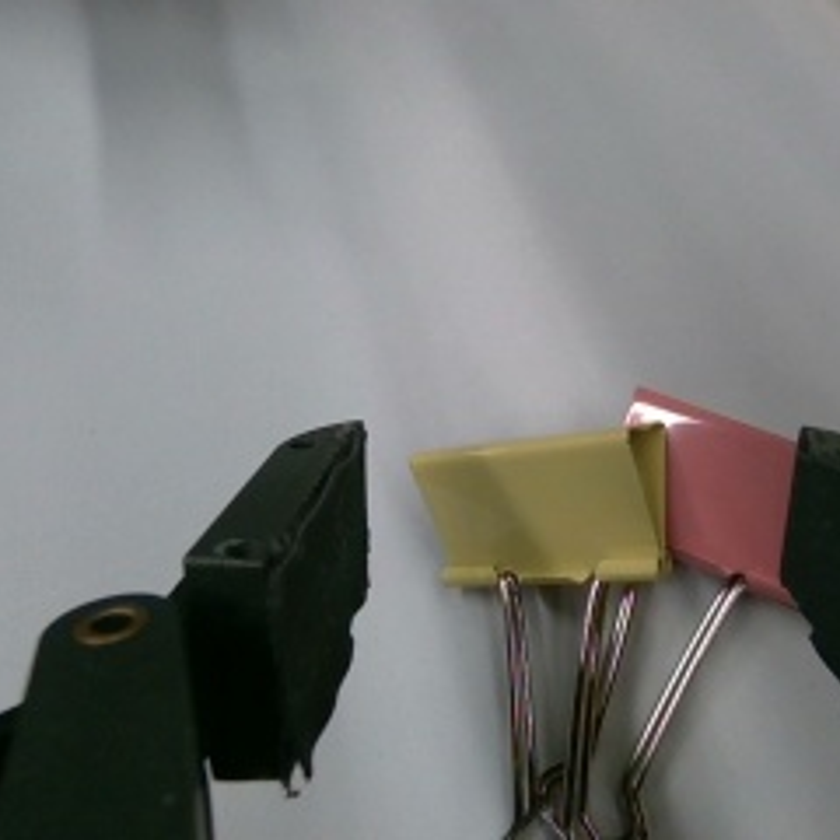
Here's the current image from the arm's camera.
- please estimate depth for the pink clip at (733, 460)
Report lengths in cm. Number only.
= 13.3
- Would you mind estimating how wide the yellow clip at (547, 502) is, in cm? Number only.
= 2.5
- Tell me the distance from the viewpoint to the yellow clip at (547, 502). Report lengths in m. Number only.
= 0.129
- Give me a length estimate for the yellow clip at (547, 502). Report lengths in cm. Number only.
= 4.0
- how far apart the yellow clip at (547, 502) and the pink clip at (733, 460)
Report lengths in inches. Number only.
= 1.3
